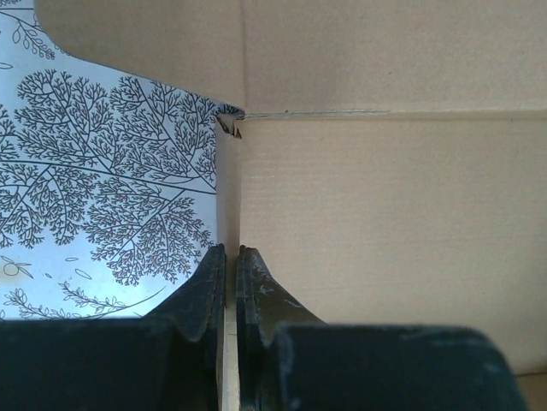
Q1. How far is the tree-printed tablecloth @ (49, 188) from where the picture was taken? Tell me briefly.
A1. It's roughly 0.160 meters from the lens.

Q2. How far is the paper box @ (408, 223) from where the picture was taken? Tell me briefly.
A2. It's roughly 0.204 meters from the lens.

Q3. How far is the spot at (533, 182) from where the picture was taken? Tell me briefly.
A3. It's roughly 0.211 meters from the lens.

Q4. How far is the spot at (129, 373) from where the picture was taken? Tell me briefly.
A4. It's roughly 0.029 meters from the lens.

